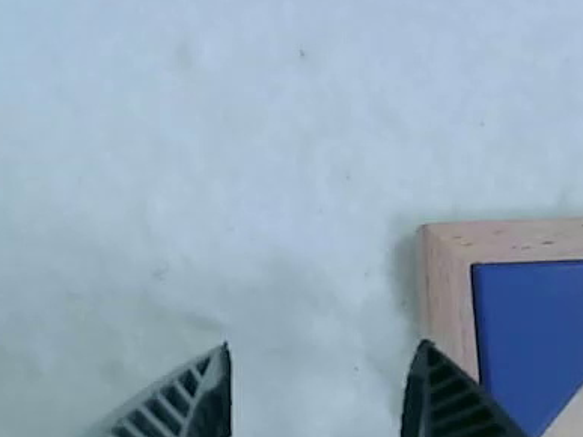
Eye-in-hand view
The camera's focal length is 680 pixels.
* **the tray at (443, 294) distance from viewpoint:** 14.5 cm.
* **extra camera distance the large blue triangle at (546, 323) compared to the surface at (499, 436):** 3.1 cm.
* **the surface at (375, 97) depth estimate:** 15.6 cm.
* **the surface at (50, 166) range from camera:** 14.8 cm.
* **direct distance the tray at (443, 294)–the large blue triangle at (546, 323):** 2.1 cm.
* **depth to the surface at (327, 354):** 14.7 cm.
